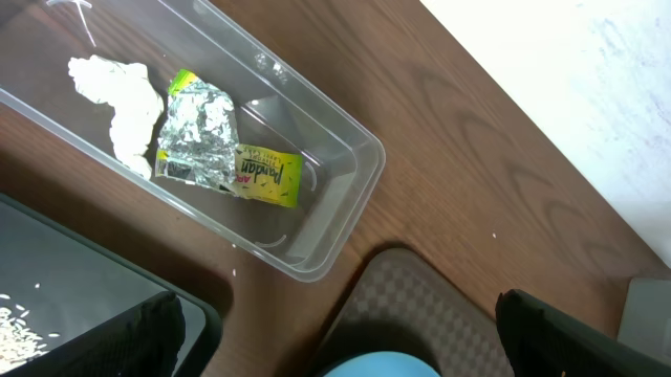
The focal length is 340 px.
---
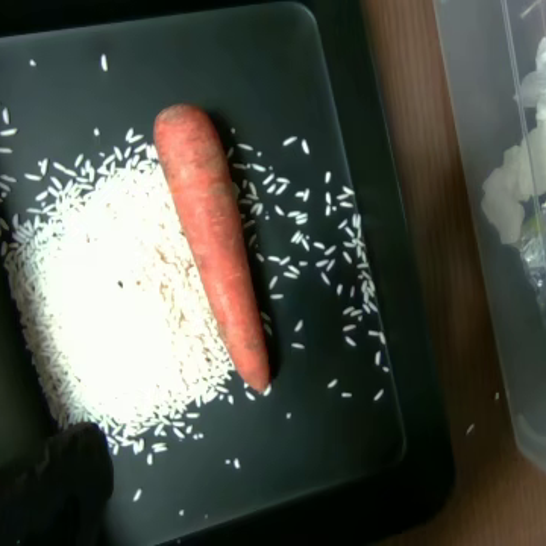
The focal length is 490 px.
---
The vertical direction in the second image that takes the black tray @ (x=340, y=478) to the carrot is up.
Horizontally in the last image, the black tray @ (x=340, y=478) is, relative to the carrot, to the right.
